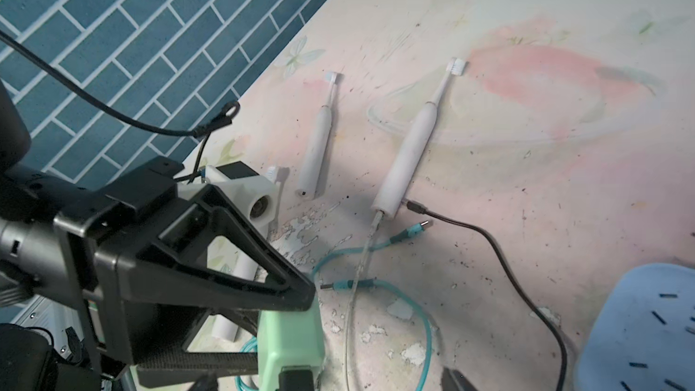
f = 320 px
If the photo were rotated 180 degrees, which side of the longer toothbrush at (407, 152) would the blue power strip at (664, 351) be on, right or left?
left

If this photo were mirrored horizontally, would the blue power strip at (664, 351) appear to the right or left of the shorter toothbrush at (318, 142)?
left

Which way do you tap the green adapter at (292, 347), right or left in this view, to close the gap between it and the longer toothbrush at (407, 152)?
right

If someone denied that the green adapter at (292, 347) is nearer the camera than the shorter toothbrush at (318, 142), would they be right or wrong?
wrong

